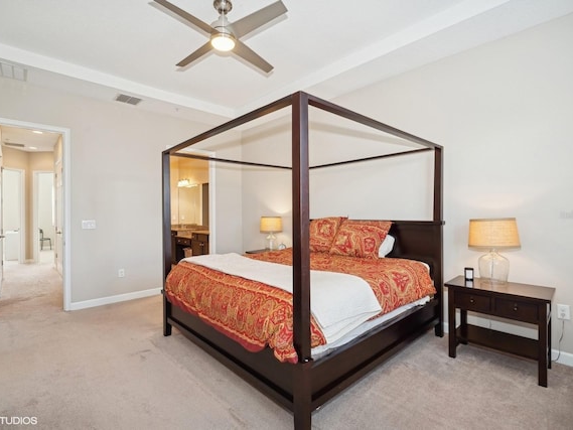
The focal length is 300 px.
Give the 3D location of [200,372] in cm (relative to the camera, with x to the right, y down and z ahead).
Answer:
(-67, 122, 234)

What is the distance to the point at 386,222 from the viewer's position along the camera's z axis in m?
3.40

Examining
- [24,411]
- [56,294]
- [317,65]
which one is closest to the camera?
[24,411]

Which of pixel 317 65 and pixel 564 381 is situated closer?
pixel 564 381

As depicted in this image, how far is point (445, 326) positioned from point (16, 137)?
7.88 meters

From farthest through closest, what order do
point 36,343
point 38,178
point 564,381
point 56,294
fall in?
1. point 38,178
2. point 56,294
3. point 36,343
4. point 564,381

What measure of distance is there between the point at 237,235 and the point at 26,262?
5.78 meters

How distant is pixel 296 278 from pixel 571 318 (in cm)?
244

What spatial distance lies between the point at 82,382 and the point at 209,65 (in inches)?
132

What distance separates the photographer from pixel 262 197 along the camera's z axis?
17.4ft

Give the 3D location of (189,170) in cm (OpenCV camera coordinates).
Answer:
(-234, -107, 726)

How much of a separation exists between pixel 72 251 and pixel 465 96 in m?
4.90

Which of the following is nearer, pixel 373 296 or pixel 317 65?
pixel 373 296

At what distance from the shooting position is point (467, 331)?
2.78 m

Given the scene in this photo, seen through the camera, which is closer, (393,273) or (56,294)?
(393,273)

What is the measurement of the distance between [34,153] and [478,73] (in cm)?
931

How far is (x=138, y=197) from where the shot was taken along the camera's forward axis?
4.44 m

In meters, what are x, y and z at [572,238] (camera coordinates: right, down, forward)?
(2.28, 0.18, 2.51)

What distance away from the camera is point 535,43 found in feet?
8.75

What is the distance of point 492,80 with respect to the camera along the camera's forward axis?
289 cm

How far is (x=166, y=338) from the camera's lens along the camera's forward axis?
295cm

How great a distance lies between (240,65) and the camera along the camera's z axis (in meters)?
3.60

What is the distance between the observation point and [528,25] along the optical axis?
2.67 metres
